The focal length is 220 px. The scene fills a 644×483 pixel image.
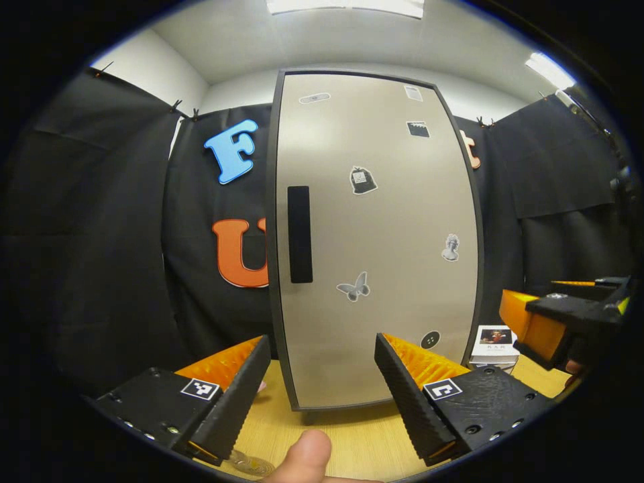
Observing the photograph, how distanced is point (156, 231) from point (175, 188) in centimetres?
26.1

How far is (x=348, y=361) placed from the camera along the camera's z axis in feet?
1.02

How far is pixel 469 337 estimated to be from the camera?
1.062 feet

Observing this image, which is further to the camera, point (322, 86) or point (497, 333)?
point (497, 333)

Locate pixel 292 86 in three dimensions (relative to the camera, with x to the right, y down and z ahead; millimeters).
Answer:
(-66, -378, 343)

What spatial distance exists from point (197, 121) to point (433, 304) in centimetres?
144.2

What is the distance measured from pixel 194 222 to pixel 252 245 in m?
0.32

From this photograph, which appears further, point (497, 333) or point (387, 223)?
point (497, 333)

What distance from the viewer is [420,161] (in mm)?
340

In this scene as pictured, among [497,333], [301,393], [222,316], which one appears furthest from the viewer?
[222,316]

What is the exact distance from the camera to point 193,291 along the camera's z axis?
0.82m

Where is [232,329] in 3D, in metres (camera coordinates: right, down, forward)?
(-0.399, 0.438, 0.820)

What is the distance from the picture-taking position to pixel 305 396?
30.0 centimetres

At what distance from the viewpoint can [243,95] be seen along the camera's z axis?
1.03 m

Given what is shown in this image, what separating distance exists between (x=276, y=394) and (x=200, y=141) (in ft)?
4.29

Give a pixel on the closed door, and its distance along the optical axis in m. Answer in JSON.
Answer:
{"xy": [377, 242], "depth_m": 0.327}

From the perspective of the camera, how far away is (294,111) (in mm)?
336

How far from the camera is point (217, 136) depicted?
910 millimetres
